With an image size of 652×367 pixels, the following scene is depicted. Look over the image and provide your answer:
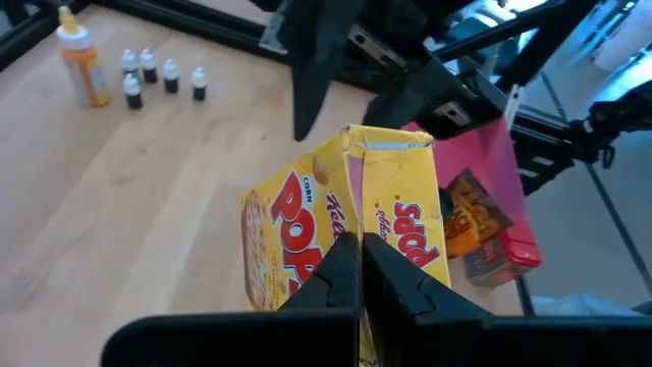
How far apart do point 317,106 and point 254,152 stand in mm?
309

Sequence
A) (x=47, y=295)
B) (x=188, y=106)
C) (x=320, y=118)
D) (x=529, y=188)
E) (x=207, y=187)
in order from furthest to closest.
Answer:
(x=529, y=188) > (x=320, y=118) > (x=188, y=106) > (x=207, y=187) > (x=47, y=295)

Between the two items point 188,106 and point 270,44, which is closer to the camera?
point 188,106

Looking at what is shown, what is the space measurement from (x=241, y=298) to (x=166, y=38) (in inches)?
17.68

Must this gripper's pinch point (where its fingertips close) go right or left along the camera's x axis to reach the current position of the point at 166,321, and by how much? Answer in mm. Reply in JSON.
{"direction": "left", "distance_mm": 28}

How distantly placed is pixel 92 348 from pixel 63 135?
252 mm

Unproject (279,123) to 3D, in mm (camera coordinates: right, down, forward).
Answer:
(-74, -95, 500)

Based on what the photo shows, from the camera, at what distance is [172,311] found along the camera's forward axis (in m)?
0.313

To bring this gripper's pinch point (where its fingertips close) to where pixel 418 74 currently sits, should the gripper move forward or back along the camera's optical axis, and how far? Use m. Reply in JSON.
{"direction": "forward", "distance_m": 0.074}

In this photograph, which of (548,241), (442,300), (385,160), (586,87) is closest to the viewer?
(442,300)

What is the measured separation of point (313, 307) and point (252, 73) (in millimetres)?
546

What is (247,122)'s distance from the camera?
48.2 cm

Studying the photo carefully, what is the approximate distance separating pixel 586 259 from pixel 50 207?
7.035 feet

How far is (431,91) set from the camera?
0.187 meters

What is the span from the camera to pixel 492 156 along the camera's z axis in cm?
56.1

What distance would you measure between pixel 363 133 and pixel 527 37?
0.580 m

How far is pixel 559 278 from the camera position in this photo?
156.0cm

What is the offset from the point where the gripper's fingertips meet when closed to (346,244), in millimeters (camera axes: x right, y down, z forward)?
(-5, -3, -15)

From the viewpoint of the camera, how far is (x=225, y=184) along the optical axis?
0.411m

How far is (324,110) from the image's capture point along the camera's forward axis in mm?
548

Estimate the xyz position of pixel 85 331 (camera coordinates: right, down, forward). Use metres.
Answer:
(-0.212, 0.126, 0.284)

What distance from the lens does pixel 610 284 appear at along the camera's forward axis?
5.336ft

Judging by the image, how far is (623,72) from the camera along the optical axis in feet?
10.533

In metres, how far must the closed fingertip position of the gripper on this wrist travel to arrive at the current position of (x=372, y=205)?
0.014

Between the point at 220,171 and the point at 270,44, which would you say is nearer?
the point at 220,171

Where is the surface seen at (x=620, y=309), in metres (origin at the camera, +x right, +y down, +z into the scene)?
(0.683, 0.286, 0.764)

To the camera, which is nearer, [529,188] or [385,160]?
[385,160]
